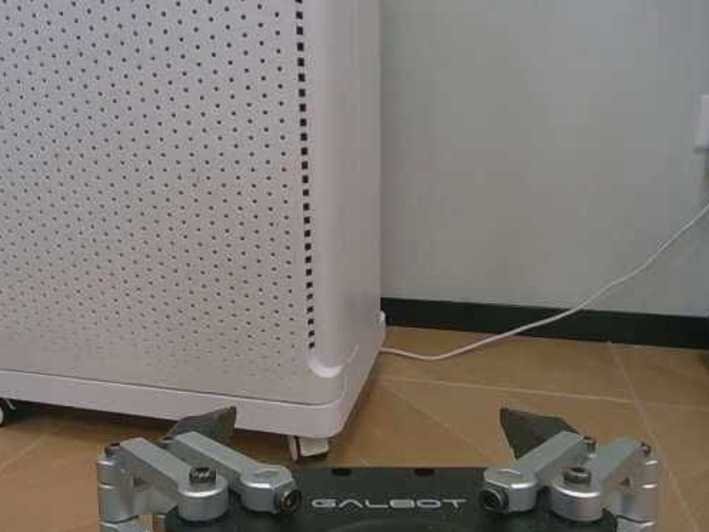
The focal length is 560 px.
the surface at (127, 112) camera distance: 57.7 cm.
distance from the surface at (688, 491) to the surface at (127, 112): 73.8 cm.
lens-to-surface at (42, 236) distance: 63.8 cm.
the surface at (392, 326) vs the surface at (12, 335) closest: The surface at (12, 335).
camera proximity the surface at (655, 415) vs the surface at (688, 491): The surface at (688, 491).
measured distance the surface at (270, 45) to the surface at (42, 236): 34.9 cm.
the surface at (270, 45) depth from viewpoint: 53.0 cm.
